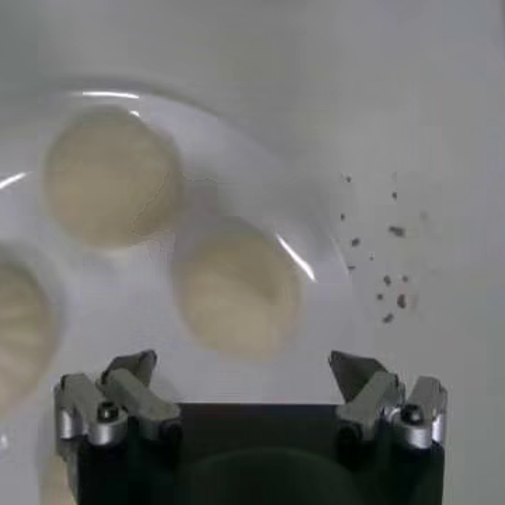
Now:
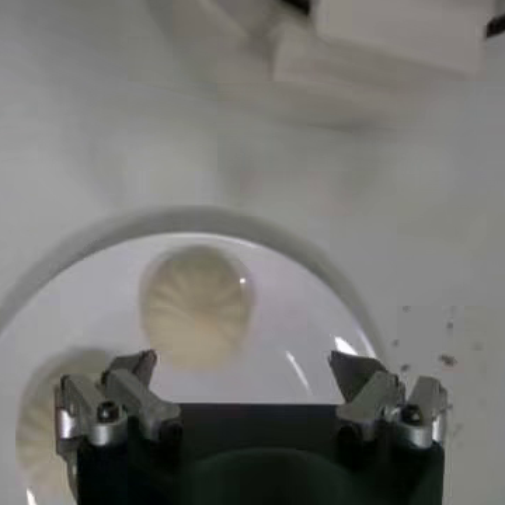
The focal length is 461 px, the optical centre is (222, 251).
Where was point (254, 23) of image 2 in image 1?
out of view
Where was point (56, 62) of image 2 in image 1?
out of view
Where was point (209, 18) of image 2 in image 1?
out of view
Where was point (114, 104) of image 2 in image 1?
out of view
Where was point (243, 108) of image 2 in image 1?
out of view
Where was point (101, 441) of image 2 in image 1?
on the gripper
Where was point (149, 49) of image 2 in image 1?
out of view
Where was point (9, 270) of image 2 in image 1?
out of view
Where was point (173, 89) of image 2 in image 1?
out of view
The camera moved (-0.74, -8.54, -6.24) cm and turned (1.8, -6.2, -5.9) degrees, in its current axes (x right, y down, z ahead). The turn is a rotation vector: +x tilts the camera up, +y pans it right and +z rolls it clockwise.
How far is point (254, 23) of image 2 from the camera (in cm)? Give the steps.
In image 1: out of view, so can't triangulate
Depth: about 27.0 cm
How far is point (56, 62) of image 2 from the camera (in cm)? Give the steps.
In image 1: out of view, so can't triangulate
Depth: about 36.1 cm
